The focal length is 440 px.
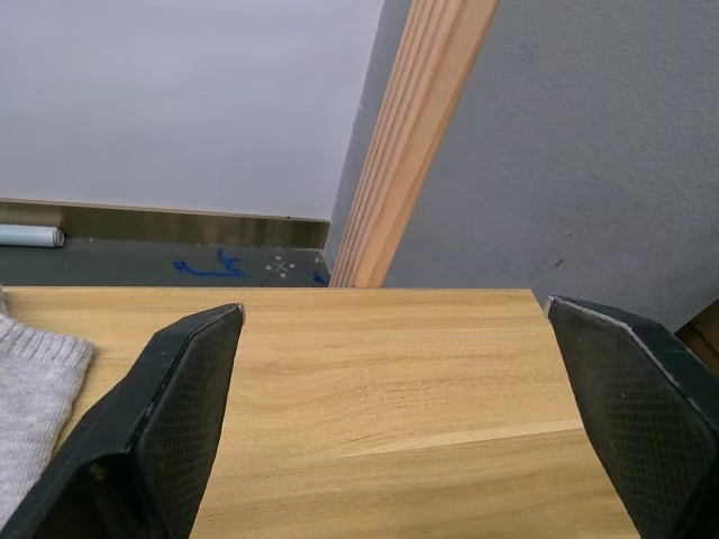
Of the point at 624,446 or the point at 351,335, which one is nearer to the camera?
the point at 624,446

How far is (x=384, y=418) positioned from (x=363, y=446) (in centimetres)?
1.7

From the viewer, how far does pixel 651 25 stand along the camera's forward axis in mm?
524

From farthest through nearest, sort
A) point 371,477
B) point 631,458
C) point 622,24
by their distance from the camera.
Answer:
point 622,24
point 371,477
point 631,458

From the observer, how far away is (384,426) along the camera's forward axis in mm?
201

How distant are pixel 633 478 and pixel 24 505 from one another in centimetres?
9.0

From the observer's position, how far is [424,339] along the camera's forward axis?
0.24m

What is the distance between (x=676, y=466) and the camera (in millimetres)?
64

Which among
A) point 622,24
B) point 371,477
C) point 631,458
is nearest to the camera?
point 631,458

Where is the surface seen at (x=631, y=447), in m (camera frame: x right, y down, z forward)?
(0.045, 0.030, 0.073)

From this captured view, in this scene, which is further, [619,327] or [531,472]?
[531,472]

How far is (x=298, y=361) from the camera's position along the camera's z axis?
21.3 cm

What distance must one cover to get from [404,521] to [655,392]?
0.459 feet

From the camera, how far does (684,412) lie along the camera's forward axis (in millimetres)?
63

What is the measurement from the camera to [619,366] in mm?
76

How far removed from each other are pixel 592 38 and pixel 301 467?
0.57 m

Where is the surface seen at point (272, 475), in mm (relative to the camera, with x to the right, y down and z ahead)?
(-35, 84, 176)

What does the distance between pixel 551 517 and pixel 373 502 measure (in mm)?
82

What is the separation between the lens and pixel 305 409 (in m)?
0.20

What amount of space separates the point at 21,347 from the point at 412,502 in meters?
0.17

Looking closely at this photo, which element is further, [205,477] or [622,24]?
[622,24]

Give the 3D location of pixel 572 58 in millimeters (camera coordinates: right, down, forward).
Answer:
(256, -252, 526)

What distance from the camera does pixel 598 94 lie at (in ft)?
1.88
